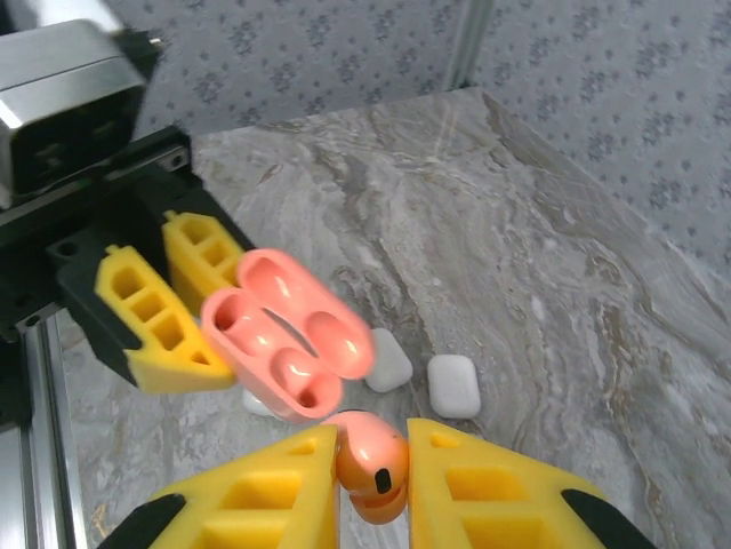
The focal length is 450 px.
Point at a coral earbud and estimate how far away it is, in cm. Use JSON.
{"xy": [370, 463], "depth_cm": 8.3}
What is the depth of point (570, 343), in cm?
46.2
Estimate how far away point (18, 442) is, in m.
0.343
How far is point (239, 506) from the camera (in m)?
0.071
